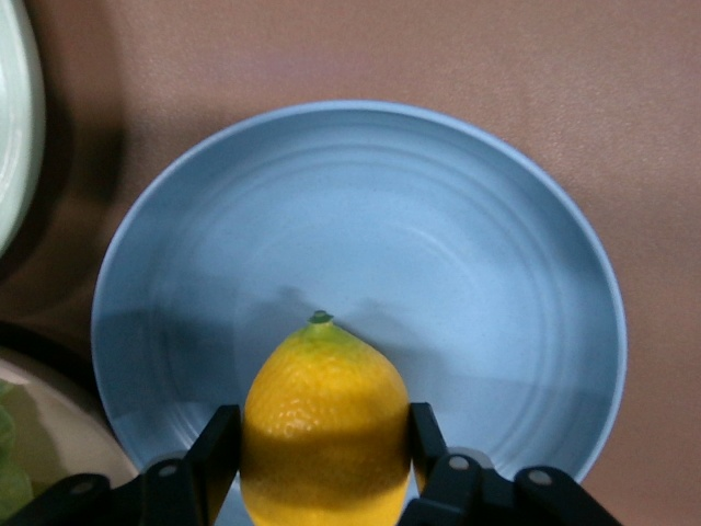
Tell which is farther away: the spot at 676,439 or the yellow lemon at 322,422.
The farther one is the spot at 676,439.
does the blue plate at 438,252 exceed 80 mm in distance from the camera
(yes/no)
Yes.
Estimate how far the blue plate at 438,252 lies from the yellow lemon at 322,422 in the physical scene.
Straight line: 76 mm.
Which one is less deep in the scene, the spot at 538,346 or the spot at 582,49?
I'd say the spot at 582,49.
